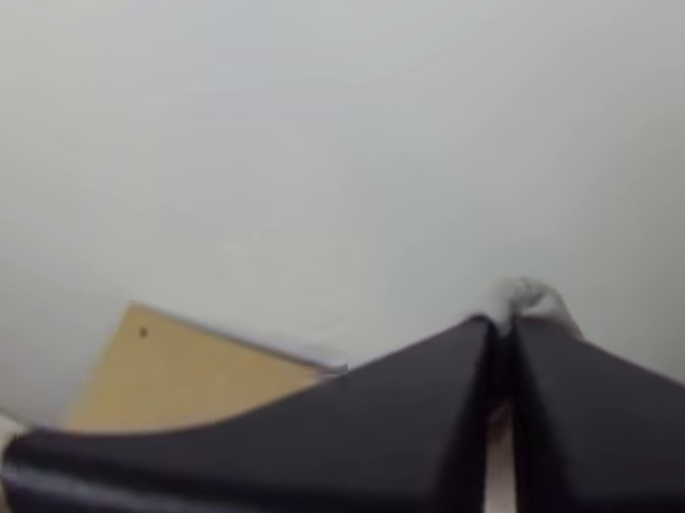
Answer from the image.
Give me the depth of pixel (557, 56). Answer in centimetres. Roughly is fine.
About 41 centimetres.
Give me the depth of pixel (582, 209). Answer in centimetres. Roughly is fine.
About 48 centimetres.
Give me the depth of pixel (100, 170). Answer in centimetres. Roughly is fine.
About 55 centimetres.
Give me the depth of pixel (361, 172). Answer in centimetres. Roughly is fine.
About 49 centimetres.
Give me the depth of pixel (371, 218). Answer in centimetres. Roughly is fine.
About 52 centimetres.
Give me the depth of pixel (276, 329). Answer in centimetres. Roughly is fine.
About 62 centimetres.
